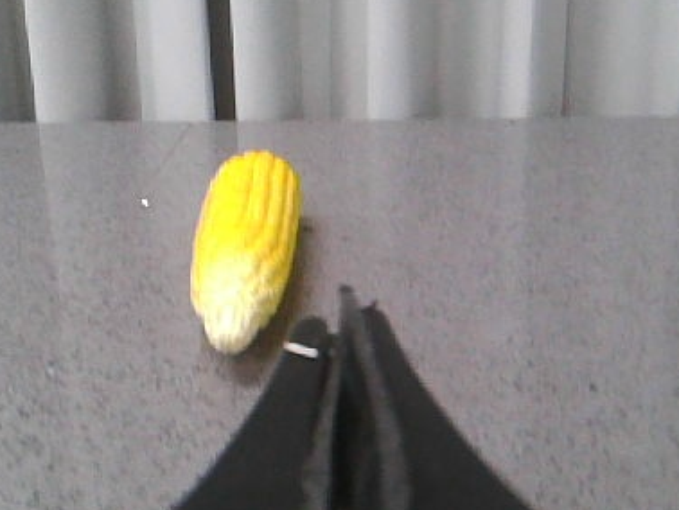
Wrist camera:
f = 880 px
<question>find the forward offset of the corn from the fingertips along the gripper's pointing direction
A: 0.287 m
B: 0.545 m
C: 1.036 m</question>
<answer>A</answer>
<question>how far is the corn off the gripper centerline, left or right?
A: left: 0.042 m
B: right: 0.042 m</question>
<answer>A</answer>
